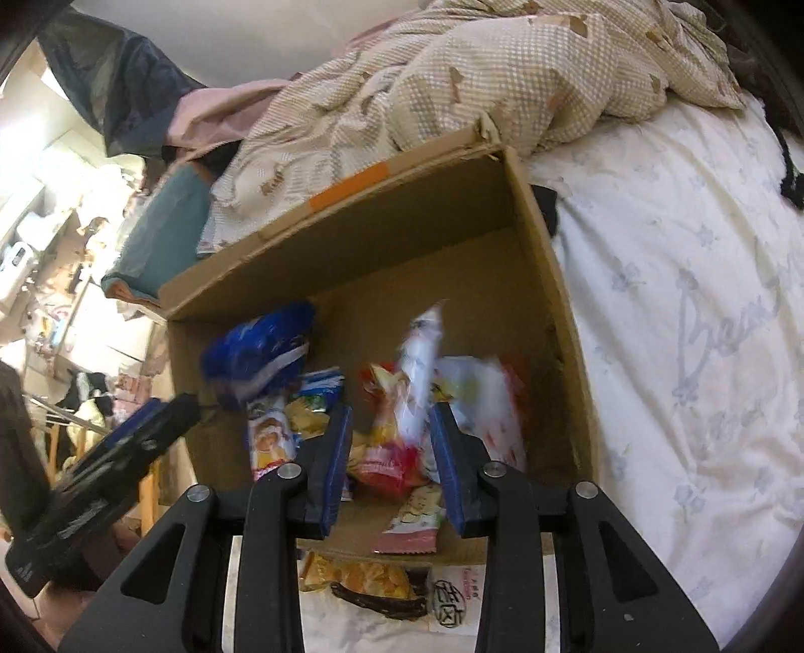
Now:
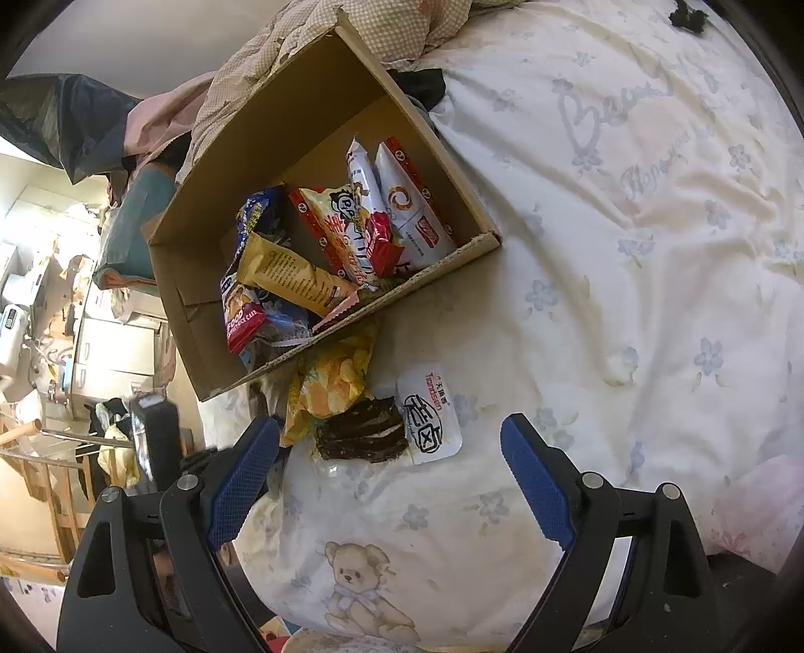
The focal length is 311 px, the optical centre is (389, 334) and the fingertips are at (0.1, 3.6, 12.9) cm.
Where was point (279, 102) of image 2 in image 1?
[387, 208]
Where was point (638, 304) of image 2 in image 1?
[668, 553]
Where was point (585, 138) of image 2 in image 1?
[692, 365]
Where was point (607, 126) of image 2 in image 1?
[715, 354]
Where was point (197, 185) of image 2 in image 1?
[246, 275]
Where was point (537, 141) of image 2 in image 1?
[648, 354]
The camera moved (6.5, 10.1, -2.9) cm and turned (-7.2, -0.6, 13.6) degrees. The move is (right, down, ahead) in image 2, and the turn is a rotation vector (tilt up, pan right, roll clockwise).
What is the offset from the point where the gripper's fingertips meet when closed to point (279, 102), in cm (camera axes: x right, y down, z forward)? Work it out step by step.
In image 1: (387, 208)
Lens distortion: too large to triangulate
Estimated depth ≈ 18.0 cm
Right of the camera ≈ -8.5 cm
Down from the camera ≈ -18.0 cm
From the fingertips = (right, down, depth) − fingertips = (-8.5, -18.0, 18.0) − (0.1, 3.6, 12.9) = (-8.6, -21.6, 5.1) cm
Is that point where the fingertips would close? no
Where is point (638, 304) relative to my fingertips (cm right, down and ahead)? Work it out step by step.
In image 1: (668, 553)
Lens distortion: too large to triangulate
Estimated depth ≈ 13.7 cm
Right of the camera ≈ 14.5 cm
Down from the camera ≈ -1.7 cm
From the fingertips = (right, down, depth) − fingertips = (14.5, -1.7, 13.7) − (0.1, 3.6, 12.9) = (14.4, -5.3, 0.8) cm
Is that point where the fingertips would close? no
